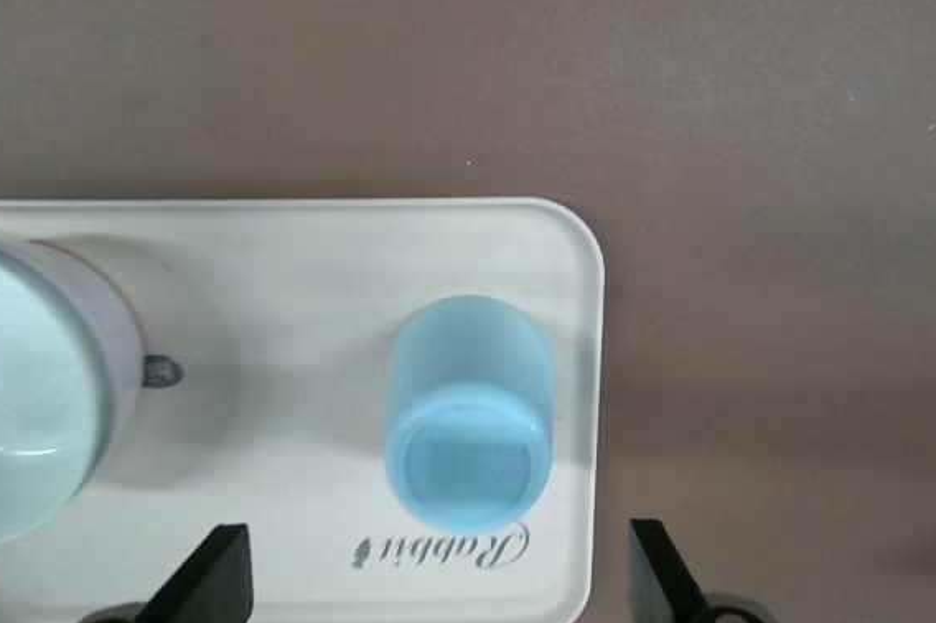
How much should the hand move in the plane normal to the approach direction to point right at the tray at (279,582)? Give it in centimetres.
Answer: 9.1 left / 9.4 down
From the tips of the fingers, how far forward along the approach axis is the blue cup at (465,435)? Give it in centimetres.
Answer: 4.3
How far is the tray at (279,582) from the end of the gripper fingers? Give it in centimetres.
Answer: 19.3
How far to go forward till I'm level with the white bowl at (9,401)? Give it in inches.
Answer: 4.2
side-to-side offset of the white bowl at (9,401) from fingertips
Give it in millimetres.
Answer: 192 left
